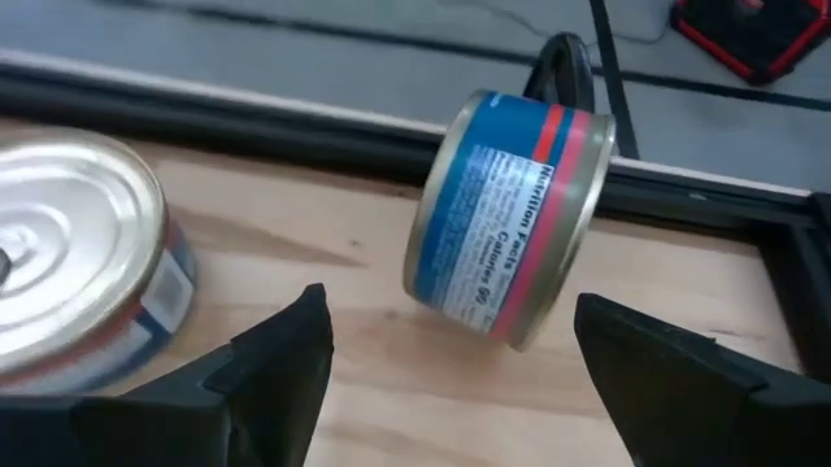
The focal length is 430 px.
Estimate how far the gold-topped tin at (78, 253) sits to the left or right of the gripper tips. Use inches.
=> Left: 4.7 inches.
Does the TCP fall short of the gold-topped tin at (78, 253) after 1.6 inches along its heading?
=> Nope.
